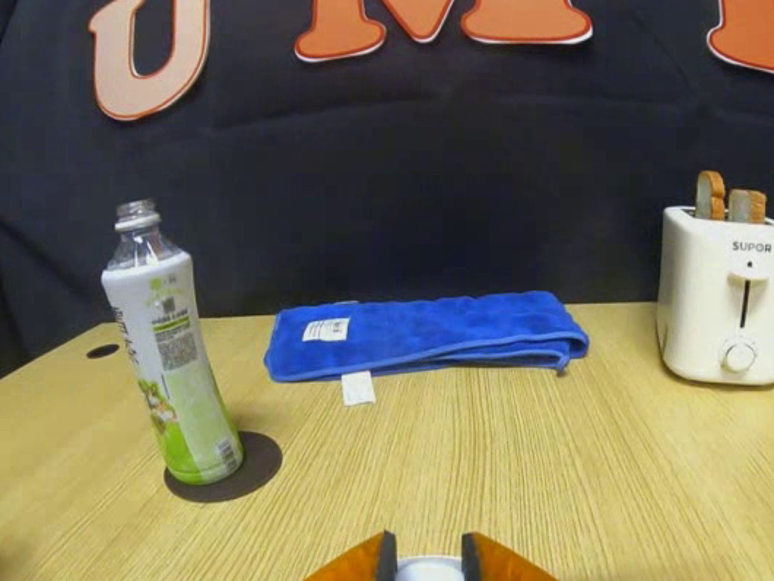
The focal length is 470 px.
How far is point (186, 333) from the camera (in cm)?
25.9
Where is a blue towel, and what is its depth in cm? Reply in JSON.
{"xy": [513, 327], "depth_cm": 49.2}
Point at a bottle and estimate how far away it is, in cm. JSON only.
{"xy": [149, 269], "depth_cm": 23.0}
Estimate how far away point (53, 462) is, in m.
0.30
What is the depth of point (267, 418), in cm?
38.4
